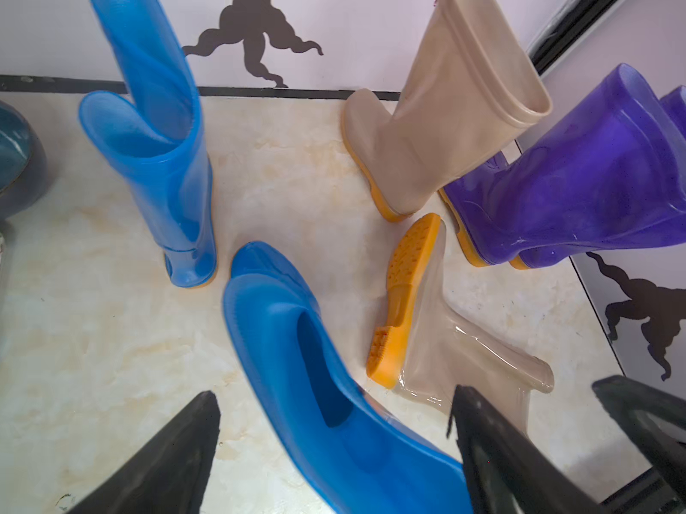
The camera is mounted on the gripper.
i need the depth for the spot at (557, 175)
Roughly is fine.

37 cm.

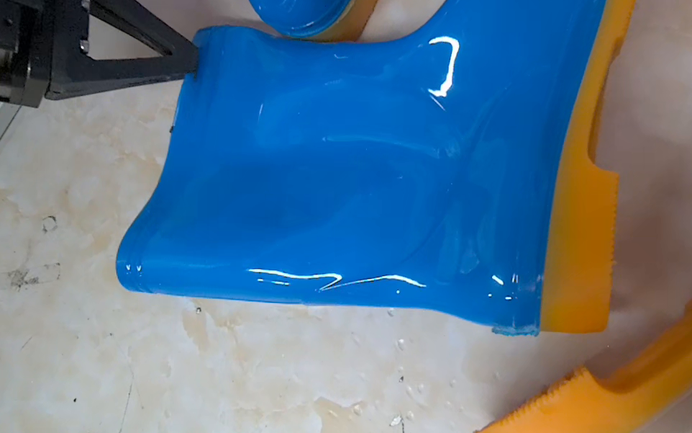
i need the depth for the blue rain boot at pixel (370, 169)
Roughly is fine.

26 cm.

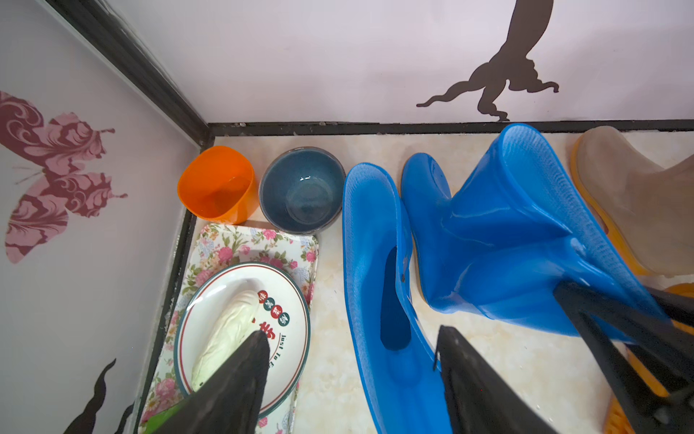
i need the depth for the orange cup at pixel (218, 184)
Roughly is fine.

43 cm.

